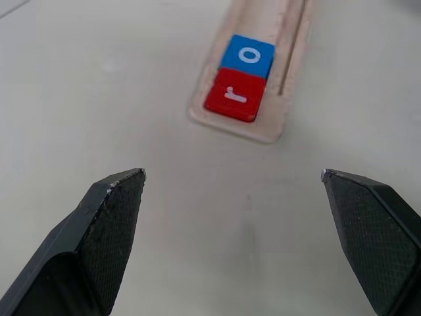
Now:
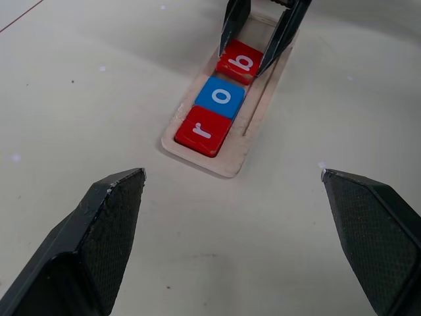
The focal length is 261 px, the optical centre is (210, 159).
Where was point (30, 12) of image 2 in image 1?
out of view
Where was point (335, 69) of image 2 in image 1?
out of view
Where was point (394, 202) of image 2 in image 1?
on the gripper
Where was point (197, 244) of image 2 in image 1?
[282, 168]
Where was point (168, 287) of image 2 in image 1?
[250, 202]
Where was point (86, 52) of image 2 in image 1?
out of view
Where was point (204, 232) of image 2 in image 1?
[290, 158]
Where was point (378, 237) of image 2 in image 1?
on the gripper
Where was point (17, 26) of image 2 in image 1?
out of view
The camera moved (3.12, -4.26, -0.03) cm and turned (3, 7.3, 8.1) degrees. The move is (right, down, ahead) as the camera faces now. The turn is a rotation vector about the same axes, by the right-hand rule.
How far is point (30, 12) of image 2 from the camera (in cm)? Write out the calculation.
Same point in image 1: out of view, so can't triangulate
Depth ≈ 23.0 cm
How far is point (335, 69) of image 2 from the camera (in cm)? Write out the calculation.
Same point in image 1: out of view, so can't triangulate
Depth ≈ 23.1 cm
